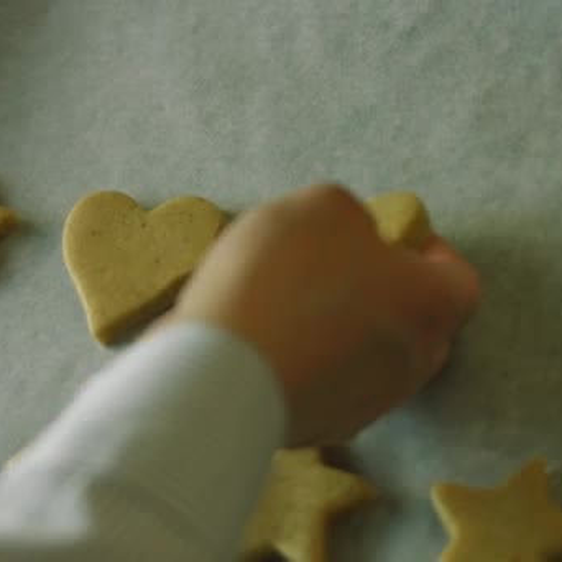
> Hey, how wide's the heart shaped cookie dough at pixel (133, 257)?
55 millimeters.
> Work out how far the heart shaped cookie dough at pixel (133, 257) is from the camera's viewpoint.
572 millimeters.
